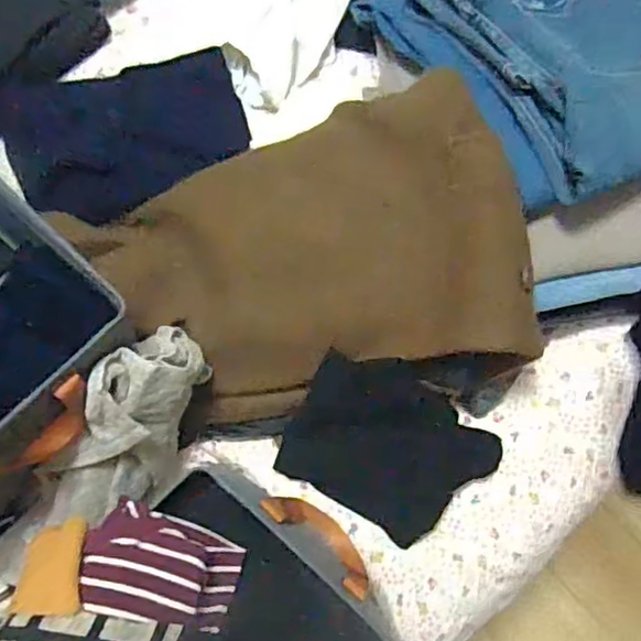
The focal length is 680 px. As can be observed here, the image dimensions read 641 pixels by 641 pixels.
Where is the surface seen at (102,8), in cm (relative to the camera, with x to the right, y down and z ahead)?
(-26.7, -38.5, 90.6)

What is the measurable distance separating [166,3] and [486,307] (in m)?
0.581

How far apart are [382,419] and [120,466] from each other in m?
0.295

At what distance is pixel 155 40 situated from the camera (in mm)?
922

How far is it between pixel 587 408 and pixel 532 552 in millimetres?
195

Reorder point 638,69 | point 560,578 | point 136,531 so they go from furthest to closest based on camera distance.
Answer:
point 560,578
point 638,69
point 136,531

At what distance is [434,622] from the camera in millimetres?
802

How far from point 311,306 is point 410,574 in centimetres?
34.3

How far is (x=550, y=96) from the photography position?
0.701 metres

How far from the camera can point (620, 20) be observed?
0.746 m

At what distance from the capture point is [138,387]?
671 mm

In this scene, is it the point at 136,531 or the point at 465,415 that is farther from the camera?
the point at 465,415

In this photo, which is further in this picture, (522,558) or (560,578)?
(560,578)

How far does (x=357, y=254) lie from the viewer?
78.6cm

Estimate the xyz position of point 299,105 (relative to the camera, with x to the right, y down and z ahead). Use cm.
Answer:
(-2.4, -26.9, 89.4)

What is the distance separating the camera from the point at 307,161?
0.786 m

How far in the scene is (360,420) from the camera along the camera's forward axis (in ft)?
2.622

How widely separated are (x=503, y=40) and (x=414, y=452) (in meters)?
0.463

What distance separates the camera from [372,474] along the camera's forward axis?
0.803 metres

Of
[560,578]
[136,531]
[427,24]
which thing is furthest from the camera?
[560,578]

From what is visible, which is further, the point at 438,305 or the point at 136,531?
the point at 438,305

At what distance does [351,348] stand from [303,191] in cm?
18.7

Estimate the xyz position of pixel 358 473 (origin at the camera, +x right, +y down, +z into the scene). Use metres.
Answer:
(0.047, 0.183, 0.804)
